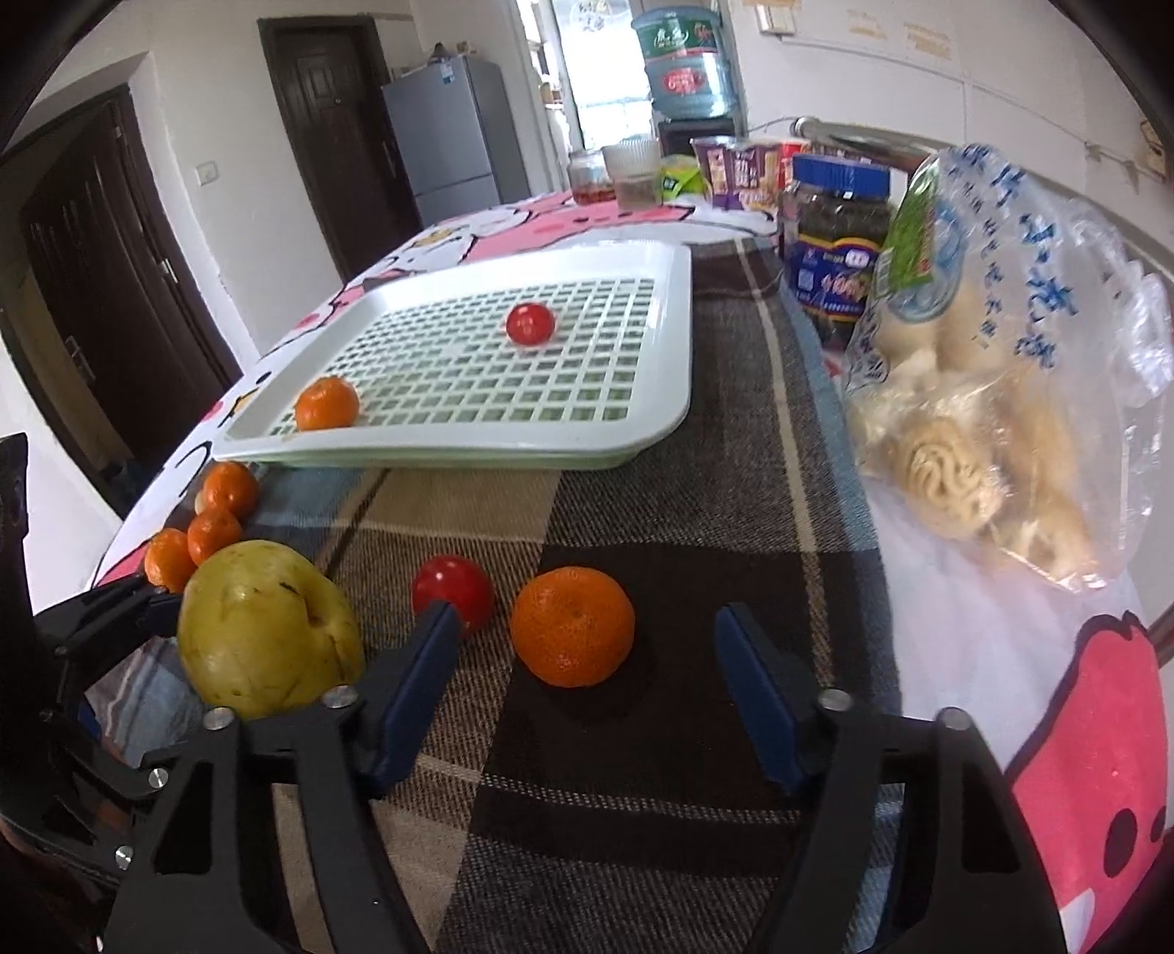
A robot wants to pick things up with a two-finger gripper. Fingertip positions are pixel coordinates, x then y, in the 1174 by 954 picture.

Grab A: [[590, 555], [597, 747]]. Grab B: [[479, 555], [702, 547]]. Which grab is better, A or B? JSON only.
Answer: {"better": "A", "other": "misses"}

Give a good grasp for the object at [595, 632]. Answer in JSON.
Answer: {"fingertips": [[494, 679], [663, 604]]}

